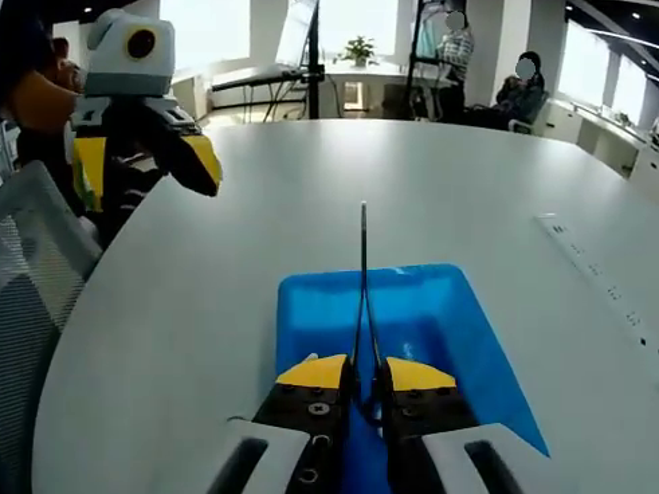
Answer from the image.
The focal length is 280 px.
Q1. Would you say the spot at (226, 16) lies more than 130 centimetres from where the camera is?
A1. Yes.

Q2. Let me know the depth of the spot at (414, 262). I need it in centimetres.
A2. Approximately 26.2 centimetres.

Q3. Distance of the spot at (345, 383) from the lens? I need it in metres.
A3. Estimated at 0.094 metres.

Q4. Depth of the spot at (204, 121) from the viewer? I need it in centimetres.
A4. 344.9 centimetres or so.

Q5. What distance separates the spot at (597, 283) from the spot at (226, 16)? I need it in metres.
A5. I get 4.730 metres.

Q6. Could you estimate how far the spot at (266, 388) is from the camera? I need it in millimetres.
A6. Approximately 171 millimetres.

